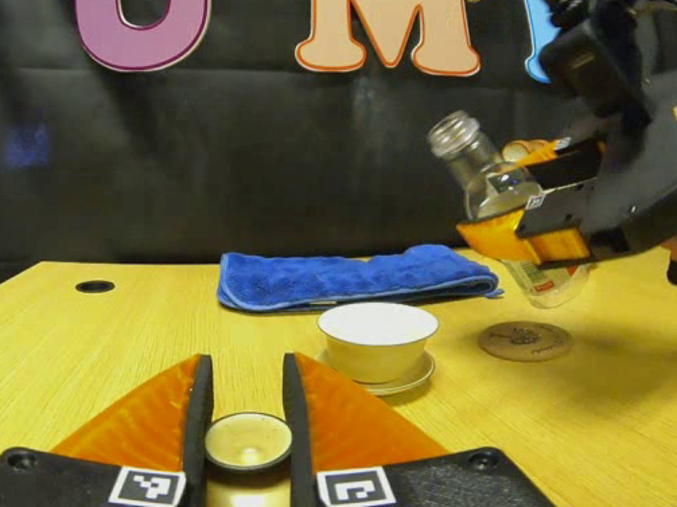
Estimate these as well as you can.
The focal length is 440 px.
Give the depth of the uncovered teacup seen at (380, 340) relative to the camera. (Unit: cm)
Answer: Roughly 28.6 centimetres
Where along the depth axis is point (268, 82), counting from the camera, in cm?
Answer: Roughly 57.7 centimetres
How far is point (481, 57) from where the picture was taken, in cm?
Answer: Roughly 65.2 centimetres
Can you tell if the blue cloth seen at (353, 279) is more than 20 centimetres away from the camera?
Answer: Yes
Estimate the distance from the camera to point (182, 218). (Unit: cm)
Answer: Roughly 63.8 centimetres
Which of the coaster seen at (526, 340) or point (390, 202) is the shorter distance from the camera?
Answer: The coaster seen at (526, 340)
